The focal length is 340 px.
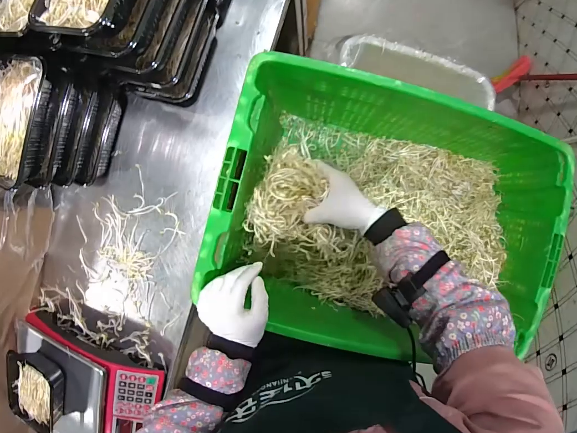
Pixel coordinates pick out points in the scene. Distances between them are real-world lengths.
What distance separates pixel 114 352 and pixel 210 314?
29.7 cm

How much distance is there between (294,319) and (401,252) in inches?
7.67

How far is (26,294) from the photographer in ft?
1.758

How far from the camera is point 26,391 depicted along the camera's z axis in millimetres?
426

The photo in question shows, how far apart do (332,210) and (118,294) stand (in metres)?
0.421

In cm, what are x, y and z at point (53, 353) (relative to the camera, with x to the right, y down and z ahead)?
(-42.1, 27.5, 48.9)

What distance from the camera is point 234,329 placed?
17.67 inches

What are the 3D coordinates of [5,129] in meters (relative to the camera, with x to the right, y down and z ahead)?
(-0.369, -0.105, 0.323)

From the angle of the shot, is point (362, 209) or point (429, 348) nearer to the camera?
point (429, 348)

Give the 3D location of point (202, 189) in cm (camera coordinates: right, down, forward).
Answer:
(-14.6, -4.5, 56.5)

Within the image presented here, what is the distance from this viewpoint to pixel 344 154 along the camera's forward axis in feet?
2.465

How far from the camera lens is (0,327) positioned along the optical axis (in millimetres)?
458

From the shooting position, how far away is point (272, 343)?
68.1 centimetres

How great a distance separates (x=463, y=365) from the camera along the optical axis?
28.9 cm

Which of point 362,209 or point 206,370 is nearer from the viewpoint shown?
point 206,370

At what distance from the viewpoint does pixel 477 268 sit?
23.56 inches

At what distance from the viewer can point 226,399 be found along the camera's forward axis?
42.0cm

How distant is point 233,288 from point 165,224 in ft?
0.643

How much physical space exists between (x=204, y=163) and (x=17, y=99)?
0.323 m

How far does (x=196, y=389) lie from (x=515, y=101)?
1757 mm
